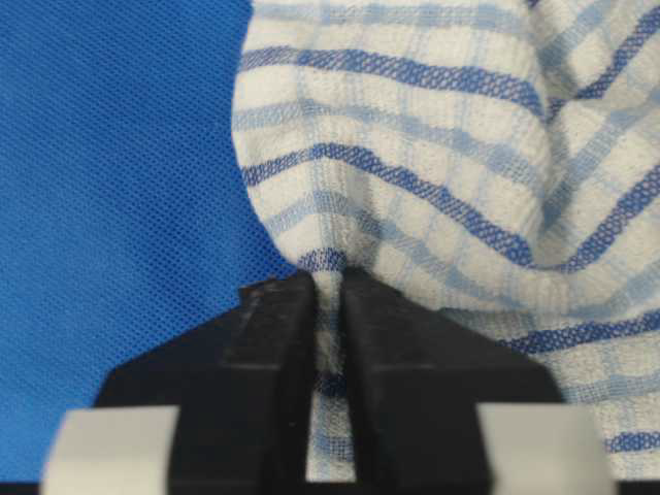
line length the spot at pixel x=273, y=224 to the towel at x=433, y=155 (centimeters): 4
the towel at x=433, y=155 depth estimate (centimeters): 16
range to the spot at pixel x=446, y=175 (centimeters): 16
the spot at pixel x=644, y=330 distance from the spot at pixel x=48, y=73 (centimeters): 16
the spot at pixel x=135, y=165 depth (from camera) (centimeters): 17
